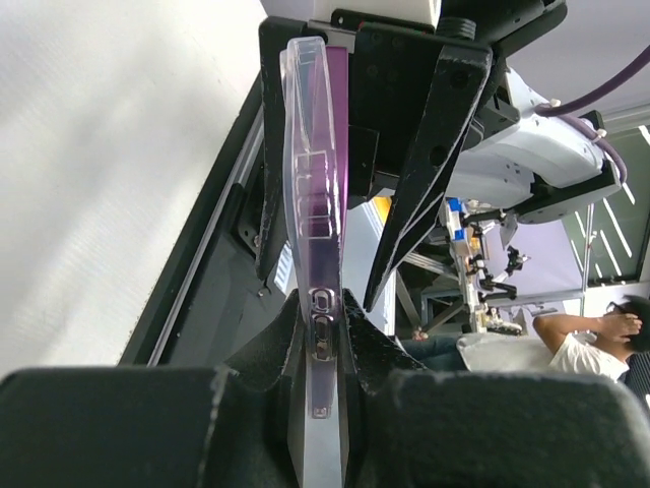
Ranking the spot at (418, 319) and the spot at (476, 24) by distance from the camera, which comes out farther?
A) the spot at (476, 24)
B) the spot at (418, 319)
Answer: B
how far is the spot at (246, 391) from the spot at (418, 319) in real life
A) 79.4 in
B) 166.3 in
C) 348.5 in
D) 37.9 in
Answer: B
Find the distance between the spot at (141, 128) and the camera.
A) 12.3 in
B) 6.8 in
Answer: A
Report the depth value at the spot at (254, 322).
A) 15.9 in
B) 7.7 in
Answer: A
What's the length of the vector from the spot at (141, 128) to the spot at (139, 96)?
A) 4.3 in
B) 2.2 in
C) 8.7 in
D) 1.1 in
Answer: D
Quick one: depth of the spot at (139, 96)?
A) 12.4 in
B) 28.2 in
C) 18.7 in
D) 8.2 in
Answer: A
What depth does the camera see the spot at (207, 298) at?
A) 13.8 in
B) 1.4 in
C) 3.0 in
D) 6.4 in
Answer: A
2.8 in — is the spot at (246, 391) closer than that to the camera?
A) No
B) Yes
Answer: B
